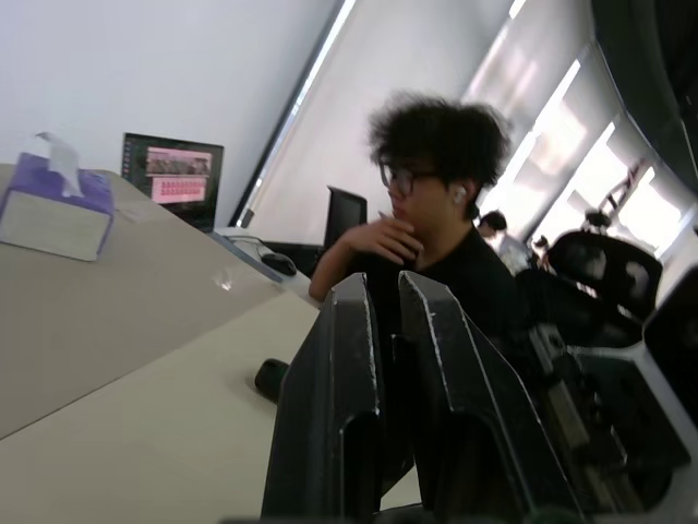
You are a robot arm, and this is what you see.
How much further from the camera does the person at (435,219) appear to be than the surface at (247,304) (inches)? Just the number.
10.9
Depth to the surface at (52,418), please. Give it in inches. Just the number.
11.5
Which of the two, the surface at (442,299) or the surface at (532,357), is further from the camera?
surface at (532,357)
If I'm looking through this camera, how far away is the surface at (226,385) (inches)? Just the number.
16.0
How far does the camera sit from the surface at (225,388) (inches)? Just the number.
15.9
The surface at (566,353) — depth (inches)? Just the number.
5.3
